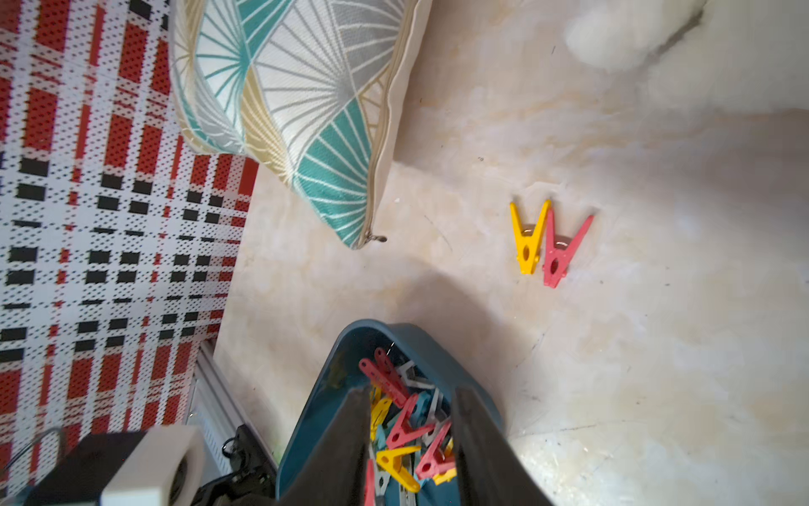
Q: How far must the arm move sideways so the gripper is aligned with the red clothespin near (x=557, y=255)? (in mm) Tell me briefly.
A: I'd say 105mm to the right.
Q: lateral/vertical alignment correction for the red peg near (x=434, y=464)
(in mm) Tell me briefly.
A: 18mm to the right and 166mm down to line up with the red peg near (x=434, y=464).
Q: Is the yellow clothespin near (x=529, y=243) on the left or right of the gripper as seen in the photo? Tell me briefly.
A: I'd say right.
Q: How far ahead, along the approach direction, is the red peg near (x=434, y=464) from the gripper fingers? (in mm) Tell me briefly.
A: Estimated 74mm.
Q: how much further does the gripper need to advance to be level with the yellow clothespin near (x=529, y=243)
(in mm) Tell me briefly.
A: Still 136mm.
